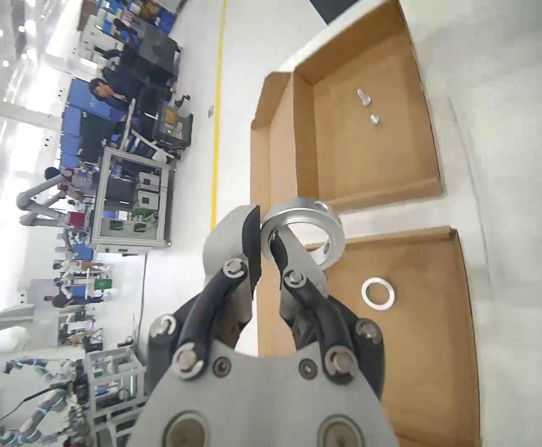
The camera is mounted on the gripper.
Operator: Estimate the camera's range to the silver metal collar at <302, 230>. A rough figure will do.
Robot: 0.5 m.
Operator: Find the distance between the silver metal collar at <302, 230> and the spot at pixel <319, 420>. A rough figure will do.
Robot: 0.4 m.
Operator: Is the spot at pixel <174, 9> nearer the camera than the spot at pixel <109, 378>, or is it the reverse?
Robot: The spot at pixel <109, 378>.
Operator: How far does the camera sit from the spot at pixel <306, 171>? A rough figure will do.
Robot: 0.4 m.
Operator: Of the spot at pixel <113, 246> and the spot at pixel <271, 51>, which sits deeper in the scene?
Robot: The spot at pixel <113, 246>.
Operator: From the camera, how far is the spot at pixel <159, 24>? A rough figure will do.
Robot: 4.3 m.
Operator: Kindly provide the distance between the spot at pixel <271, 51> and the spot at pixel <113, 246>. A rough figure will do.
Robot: 2.9 m.
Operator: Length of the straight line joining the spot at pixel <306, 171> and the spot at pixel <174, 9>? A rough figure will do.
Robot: 6.6 m.
